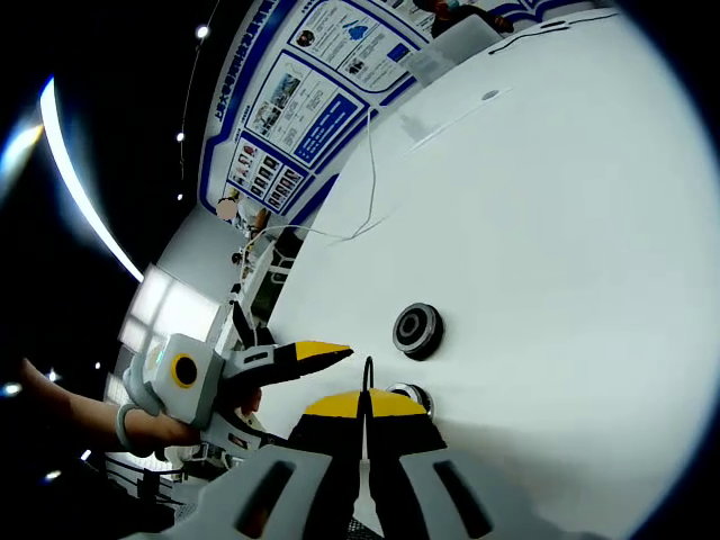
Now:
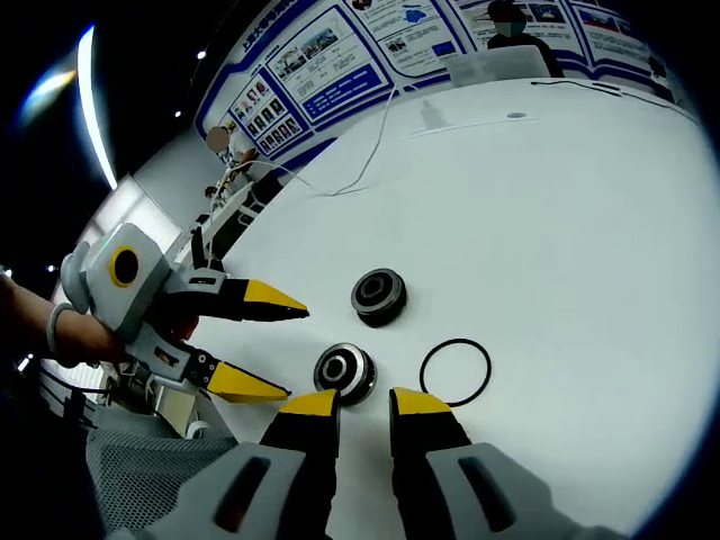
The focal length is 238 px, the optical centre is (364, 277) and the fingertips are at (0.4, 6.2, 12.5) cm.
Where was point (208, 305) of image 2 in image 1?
[266, 375]
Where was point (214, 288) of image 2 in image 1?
[268, 360]
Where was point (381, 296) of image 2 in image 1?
[420, 331]
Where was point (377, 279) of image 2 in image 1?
[412, 316]
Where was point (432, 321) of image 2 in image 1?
[470, 344]
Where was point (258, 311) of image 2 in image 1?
[311, 364]
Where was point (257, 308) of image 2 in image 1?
[310, 362]
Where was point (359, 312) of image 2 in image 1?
[404, 351]
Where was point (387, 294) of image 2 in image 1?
[424, 327]
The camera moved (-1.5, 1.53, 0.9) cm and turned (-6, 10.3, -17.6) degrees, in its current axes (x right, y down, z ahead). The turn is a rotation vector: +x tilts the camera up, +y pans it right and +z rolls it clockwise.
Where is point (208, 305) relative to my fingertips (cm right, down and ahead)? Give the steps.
Match in image 1: (266, 375)
Lens distortion: too large to triangulate
Estimated depth ≈ 14.5 cm
Right of the camera ≈ -11.3 cm
Down from the camera ≈ 2.0 cm
From the fingertips = (right, down, depth) - fingertips = (-11.3, 2.0, 14.5) - (0.4, 6.2, 12.5) = (-11.7, -4.2, 2.0) cm
If I closed now, would that point be between the fingertips? no
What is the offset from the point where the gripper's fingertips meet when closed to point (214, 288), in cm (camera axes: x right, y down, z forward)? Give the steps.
Match in image 1: (268, 360)
Lens distortion: too large to triangulate
Estimated depth ≈ 14.6 cm
Right of the camera ≈ -10.7 cm
Down from the camera ≈ 0.8 cm
From the fingertips = (right, down, depth) - fingertips = (-10.7, 0.8, 14.6) - (0.4, 6.2, 12.5) = (-11.1, -5.4, 2.1) cm
If I closed now, would that point be between the fingertips? no
